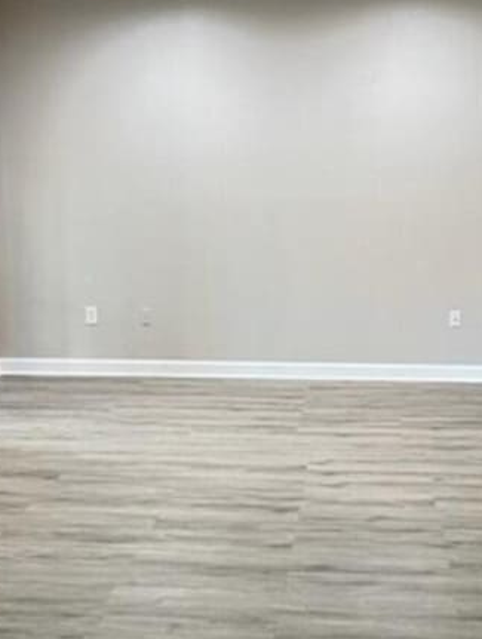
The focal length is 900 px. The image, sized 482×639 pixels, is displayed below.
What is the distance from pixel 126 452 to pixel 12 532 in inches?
43.9

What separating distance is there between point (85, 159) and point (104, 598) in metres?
3.89

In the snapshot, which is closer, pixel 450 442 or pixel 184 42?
pixel 450 442

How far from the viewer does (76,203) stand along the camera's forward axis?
6.36 metres

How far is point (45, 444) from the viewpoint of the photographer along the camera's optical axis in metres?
4.88

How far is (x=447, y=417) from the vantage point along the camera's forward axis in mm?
5314

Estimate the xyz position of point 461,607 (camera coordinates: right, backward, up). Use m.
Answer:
(0.74, -2.96, -0.96)

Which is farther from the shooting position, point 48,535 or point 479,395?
point 479,395

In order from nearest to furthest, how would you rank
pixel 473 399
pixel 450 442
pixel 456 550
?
pixel 456 550 → pixel 450 442 → pixel 473 399

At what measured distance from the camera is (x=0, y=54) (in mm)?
6310

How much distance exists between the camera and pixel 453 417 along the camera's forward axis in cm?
531

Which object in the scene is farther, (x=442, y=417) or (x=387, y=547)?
(x=442, y=417)

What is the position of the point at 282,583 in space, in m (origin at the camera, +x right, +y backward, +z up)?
(0.15, -3.15, -0.94)

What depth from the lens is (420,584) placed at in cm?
312

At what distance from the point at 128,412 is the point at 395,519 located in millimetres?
2257

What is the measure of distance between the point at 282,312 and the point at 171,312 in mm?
789

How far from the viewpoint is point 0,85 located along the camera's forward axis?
6.33 meters

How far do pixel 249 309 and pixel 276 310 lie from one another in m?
0.19

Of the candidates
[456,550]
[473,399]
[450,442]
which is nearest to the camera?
[456,550]

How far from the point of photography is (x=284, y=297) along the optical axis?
6266mm

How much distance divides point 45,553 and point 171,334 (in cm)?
307

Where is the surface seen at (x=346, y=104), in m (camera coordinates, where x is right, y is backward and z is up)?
(0.71, -6.04, 1.44)

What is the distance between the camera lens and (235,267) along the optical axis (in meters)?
6.28
